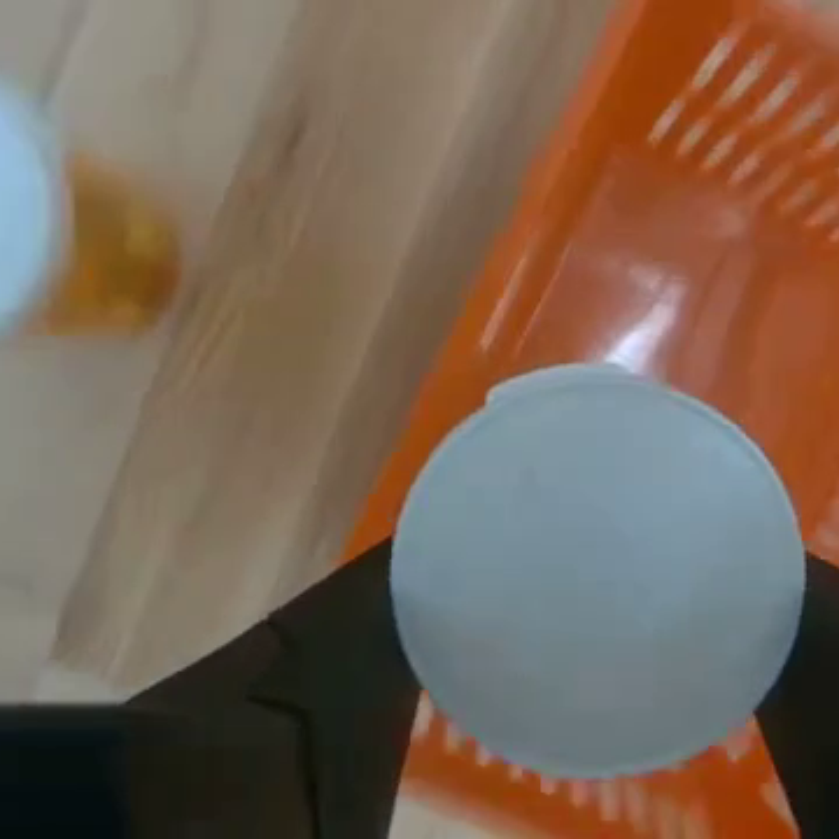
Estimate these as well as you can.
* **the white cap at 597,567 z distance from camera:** 82 millimetres.
